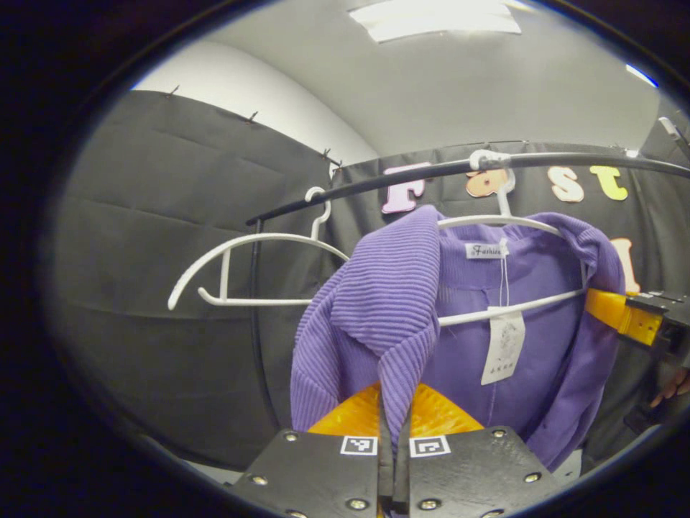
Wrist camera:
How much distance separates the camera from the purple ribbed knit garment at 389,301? approx. 132 mm
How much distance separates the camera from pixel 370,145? approx. 2590 mm
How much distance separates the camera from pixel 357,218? approx. 1232 mm
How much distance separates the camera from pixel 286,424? approx. 845 mm
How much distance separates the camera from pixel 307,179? approx. 1318 mm
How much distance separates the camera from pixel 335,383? approx. 140 mm
